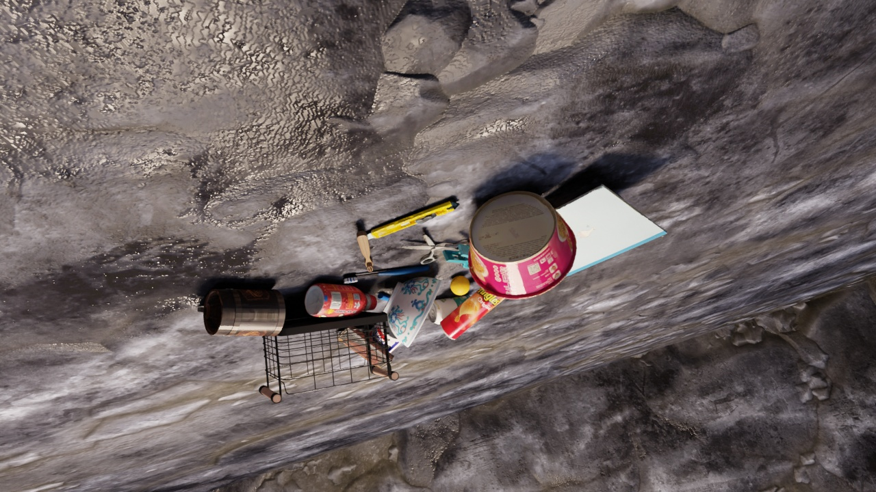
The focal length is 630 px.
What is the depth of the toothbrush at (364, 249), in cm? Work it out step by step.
Edge pixels: (360, 231), (372, 270)
Physical size across the view ~ 6.7 cm
Size in the image = sqrt((372 - 360)**2 + (270 - 231)**2) = 41 px
Depth = focal length * physical size / size in the image = 630 * 6.7 / 41 = 103.0 cm
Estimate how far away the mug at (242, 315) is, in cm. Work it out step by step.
Edge pixels: (199, 310), (285, 311)
Physical size across the view ~ 14.4 cm
Size in the image = sqrt((285 - 199)**2 + (311 - 310)**2) = 86 px
Depth = focal length * physical size / size in the image = 630 * 14.4 / 86 = 105.5 cm
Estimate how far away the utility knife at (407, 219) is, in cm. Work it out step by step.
Edge pixels: (367, 236), (457, 203)
Physical size across the view ~ 15.0 cm
Size in the image = sqrt((457 - 367)**2 + (236 - 203)**2) = 96 px
Depth = focal length * physical size / size in the image = 630 * 15.0 / 96 = 98.4 cm
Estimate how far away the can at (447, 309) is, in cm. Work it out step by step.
Edge pixels: (434, 323), (465, 295)
Physical size across the view ~ 9.3 cm
Size in the image = sqrt((465 - 434)**2 + (323 - 295)**2) = 42 px
Depth = focal length * physical size / size in the image = 630 * 9.3 / 42 = 139.5 cm
